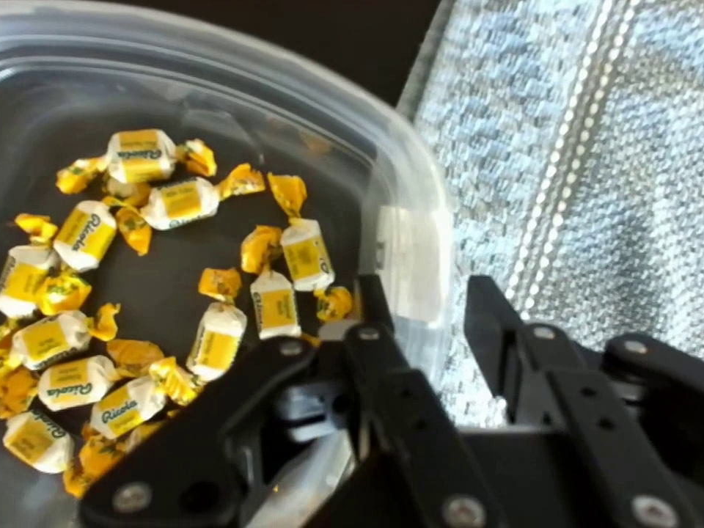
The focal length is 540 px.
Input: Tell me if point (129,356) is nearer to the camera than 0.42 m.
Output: Yes
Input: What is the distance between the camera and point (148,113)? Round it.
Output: Roughly 0.19 m.
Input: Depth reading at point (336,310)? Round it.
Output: I'd estimate 0.19 m.
